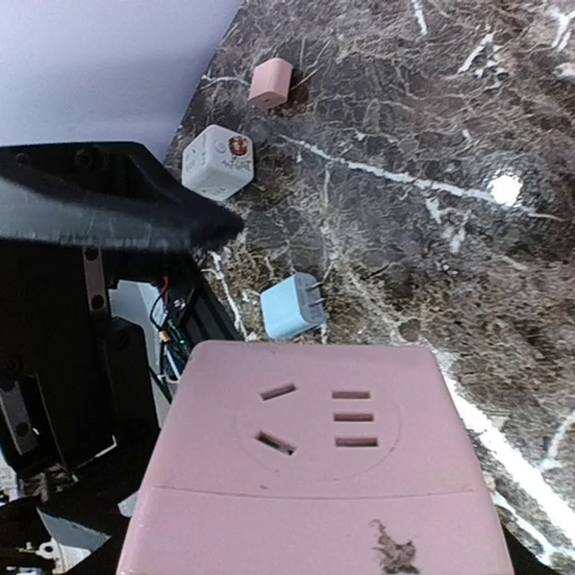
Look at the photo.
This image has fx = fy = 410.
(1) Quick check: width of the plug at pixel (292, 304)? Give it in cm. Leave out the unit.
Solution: 4.9
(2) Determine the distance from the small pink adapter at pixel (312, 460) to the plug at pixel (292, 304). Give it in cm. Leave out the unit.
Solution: 24.7
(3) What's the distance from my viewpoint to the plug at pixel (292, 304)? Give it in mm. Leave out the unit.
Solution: 310
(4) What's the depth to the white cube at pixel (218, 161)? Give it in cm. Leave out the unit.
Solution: 38.1
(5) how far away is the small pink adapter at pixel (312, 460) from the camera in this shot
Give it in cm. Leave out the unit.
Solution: 6.4
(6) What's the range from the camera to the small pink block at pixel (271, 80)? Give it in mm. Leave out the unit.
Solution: 371
